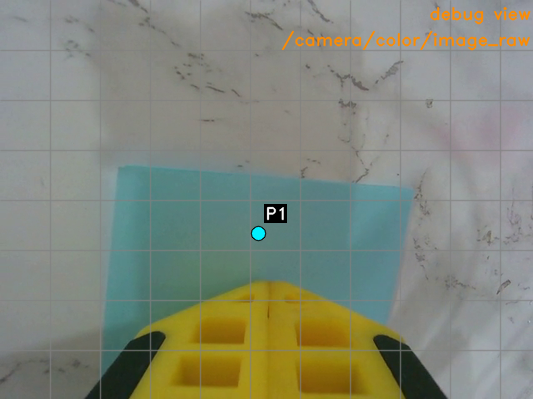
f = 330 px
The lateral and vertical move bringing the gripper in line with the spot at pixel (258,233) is 0.3 centimeters left and 2.2 centimeters up.
